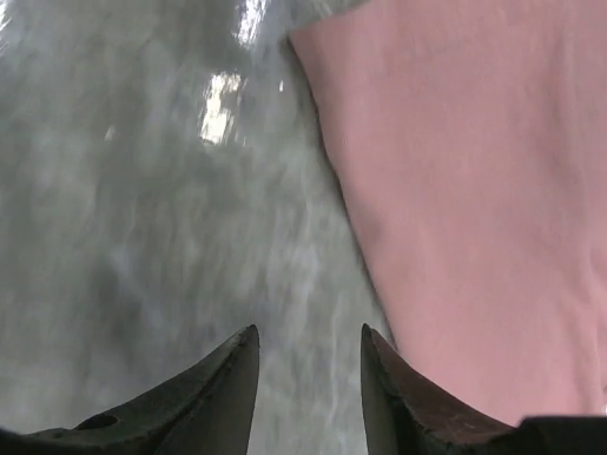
is the pink fabric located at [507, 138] on the gripper's right side -> yes
How far is the marble from me, looking through this camera in inches? -> 6.1
Please estimate how far the pink fabric lies ahead of the gripper tips along its pointing axis. I need it in inches. -> 4.1
How far laterally do the gripper fingers have to travel to be aligned with the marble in inches? Positive means right. -> -2.2
